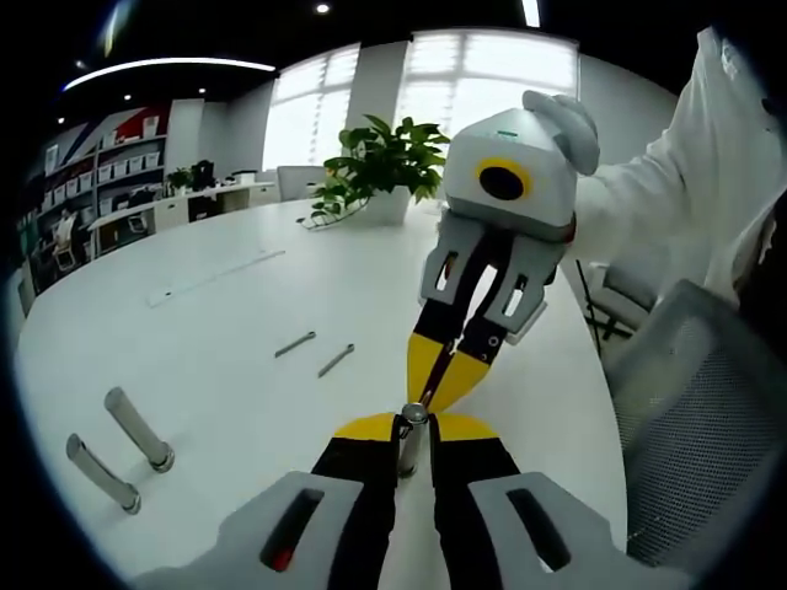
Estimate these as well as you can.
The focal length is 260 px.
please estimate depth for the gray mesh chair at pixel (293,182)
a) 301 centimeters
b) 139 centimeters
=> b
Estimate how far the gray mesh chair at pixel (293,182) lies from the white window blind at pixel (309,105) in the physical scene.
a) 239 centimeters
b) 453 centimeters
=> a
